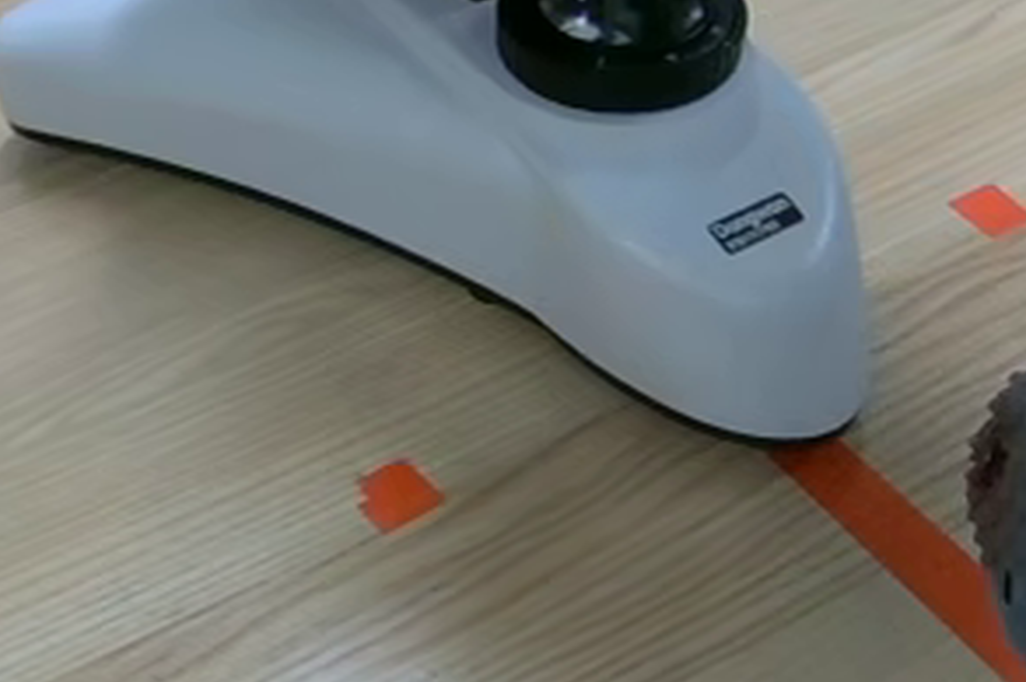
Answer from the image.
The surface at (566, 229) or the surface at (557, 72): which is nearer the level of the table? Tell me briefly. It's the surface at (566, 229).
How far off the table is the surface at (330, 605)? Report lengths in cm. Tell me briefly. Its height is 0.0 cm.
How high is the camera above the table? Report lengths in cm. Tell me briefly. The camera is at 28.1 cm.
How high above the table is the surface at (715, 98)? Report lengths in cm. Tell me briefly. It's 7.1 cm up.
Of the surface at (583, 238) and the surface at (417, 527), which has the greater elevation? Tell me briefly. It's the surface at (583, 238).
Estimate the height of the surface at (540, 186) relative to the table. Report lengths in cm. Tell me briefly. It's 5.9 cm up.
